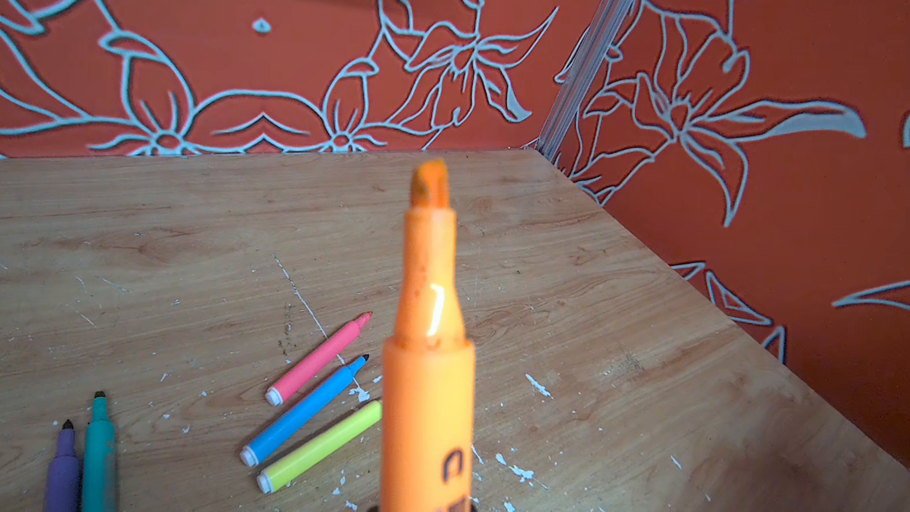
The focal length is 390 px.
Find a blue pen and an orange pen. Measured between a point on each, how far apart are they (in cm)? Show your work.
Blue pen: at (277, 434), depth: about 27.6 cm
Orange pen: at (428, 351), depth: about 5.8 cm
Gap in the image plane: about 12.6 cm
Depth gap = 27.6 - 5.8 = 21.8 cm
Distance = sqrt(gap in the image plane^2 + depth gap^2) = sqrt(12.6^2 + 21.8^2) = 25.2 cm
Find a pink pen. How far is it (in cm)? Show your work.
Location: (323, 354)
Opposite edges: (269, 402), (371, 313)
Apparent span = sqrt((371 - 269)^2 + (402 - 313)^2) = 135 px
True span: about 11.9 cm
Depth = focal length * true span / apparent span = 390 * 11.9 / 135 = 34.4 cm
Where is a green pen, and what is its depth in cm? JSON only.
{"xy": [99, 468], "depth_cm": 23.5}
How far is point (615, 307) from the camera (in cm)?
50.3
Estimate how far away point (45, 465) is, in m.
0.240
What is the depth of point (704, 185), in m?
0.624
